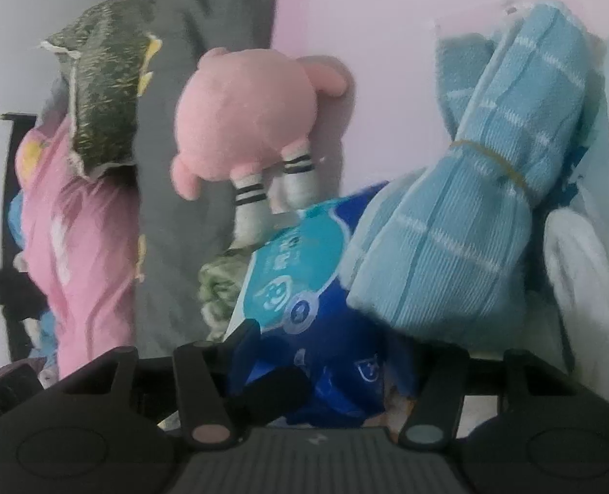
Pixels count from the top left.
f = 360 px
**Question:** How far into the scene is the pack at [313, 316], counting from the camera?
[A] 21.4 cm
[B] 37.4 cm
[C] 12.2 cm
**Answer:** C

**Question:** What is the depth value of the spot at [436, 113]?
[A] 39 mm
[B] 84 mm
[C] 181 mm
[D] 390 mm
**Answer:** C

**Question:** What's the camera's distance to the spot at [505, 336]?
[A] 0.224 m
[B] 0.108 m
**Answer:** B

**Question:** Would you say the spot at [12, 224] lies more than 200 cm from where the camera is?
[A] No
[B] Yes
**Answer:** A

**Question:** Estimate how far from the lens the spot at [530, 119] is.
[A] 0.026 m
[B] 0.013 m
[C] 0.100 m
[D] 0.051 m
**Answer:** C

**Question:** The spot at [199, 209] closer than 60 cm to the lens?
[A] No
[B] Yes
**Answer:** B

